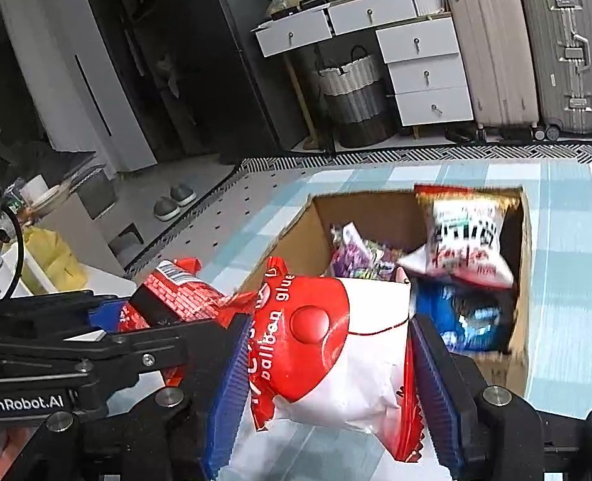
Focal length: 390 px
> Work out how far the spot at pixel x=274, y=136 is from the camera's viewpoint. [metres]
2.23 metres
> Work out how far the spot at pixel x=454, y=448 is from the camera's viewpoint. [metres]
0.06 metres
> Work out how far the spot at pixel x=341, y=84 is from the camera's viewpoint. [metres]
2.04 metres
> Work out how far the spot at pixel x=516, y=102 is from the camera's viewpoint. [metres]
1.72 metres
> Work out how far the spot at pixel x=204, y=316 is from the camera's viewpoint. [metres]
0.25 metres
